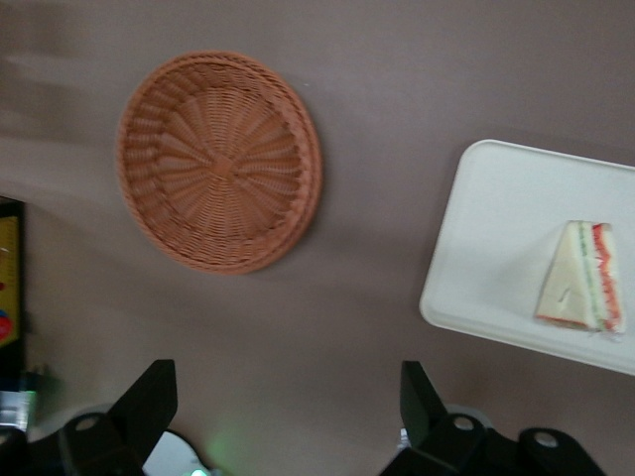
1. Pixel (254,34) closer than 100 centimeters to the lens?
yes
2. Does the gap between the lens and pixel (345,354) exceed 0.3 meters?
yes
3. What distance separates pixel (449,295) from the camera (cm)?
around 54.7 centimeters
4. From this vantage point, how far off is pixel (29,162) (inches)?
around 24.5 inches
